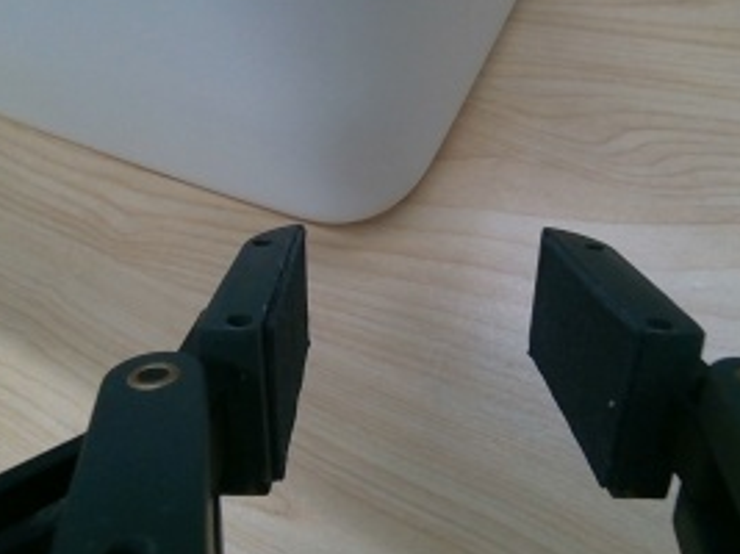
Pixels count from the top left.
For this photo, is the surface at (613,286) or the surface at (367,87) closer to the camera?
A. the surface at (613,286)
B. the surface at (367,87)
A
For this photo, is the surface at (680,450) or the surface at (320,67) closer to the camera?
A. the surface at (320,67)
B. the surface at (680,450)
B
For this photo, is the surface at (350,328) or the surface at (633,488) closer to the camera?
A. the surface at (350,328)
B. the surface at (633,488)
B
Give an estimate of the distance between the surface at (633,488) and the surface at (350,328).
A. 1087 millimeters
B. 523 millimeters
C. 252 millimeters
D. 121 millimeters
D
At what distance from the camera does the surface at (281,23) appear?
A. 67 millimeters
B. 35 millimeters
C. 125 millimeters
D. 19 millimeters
C
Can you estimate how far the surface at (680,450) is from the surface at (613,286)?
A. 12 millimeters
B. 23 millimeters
B
